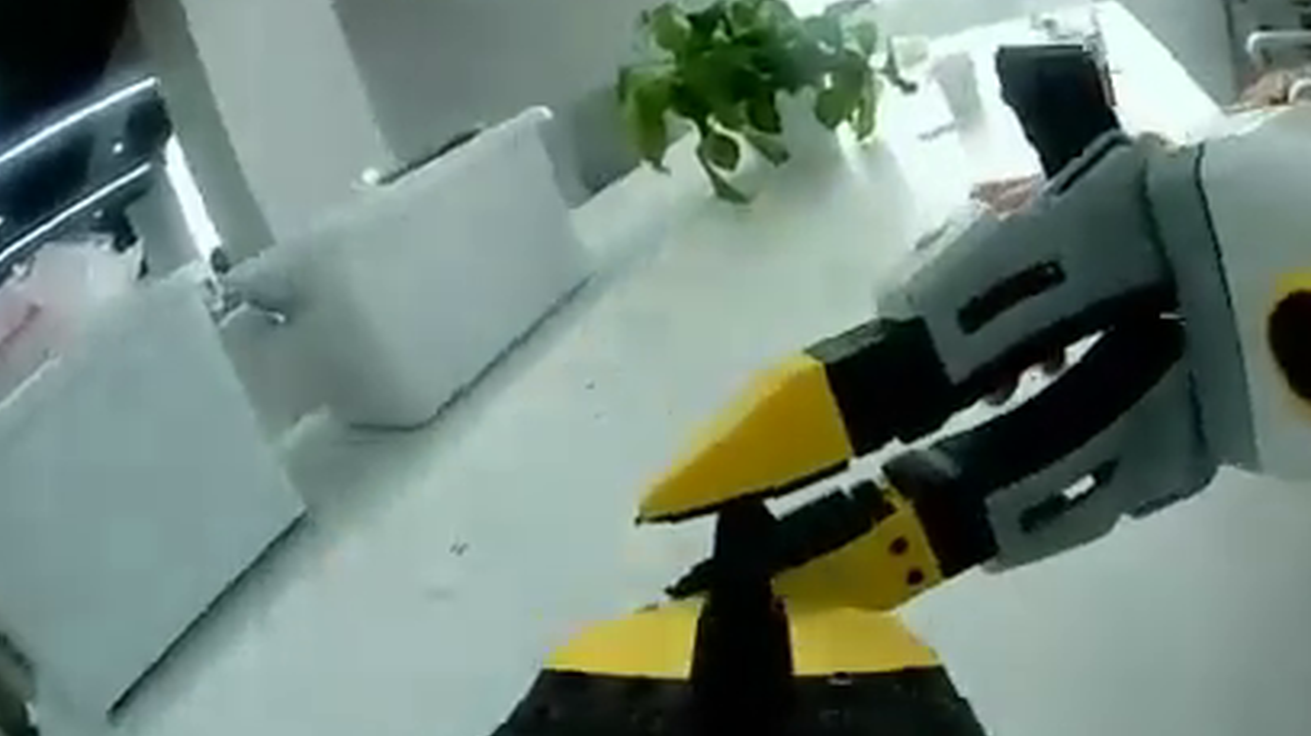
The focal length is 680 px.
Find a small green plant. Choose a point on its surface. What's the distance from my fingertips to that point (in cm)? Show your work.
Where the fingertips would meet: at (732, 532), depth: about 12.4 cm
Small green plant: at (734, 49), depth: about 90.9 cm
Ahead = object depth - fingertip depth = 90.9 - 12.4 = 78.5 cm
Right of the fingertips: about -1.3 cm
Down from the fingertips: about -35.9 cm
Distance = sqrt(ahead^2 + right^2 + down^2) = sqrt(78.5^2 + (-1.3)^2 + (-35.9)^2) = 86.3 cm
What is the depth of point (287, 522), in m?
0.522
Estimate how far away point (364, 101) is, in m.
2.606
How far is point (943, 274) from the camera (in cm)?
12.9
